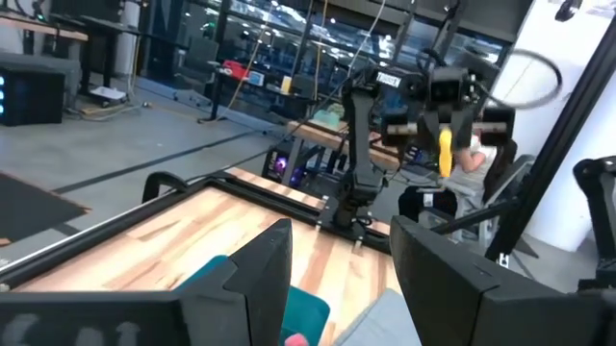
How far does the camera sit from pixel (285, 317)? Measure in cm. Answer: about 45.8cm
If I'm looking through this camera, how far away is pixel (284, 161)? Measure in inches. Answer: about 105.2in
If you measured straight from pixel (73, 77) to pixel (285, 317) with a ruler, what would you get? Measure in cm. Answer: about 376.9cm
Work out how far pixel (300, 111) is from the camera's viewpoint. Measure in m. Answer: about 4.051m
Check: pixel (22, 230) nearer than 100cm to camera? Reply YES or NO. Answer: NO
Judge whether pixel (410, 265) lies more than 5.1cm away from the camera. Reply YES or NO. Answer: YES
